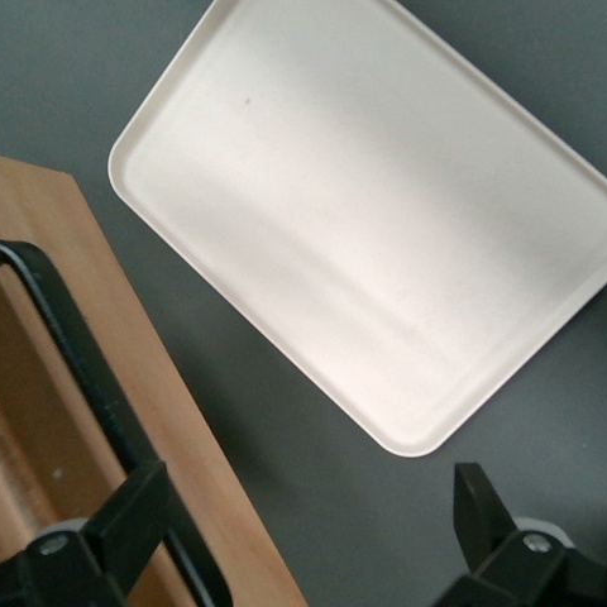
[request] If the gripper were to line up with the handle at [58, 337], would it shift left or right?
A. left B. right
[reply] A. left
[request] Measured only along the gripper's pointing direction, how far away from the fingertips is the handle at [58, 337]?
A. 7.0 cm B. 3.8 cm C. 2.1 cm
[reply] C. 2.1 cm
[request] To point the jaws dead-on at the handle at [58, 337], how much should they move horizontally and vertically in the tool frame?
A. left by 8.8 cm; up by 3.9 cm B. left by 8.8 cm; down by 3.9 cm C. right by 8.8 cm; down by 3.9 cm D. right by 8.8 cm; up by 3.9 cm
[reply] A. left by 8.8 cm; up by 3.9 cm
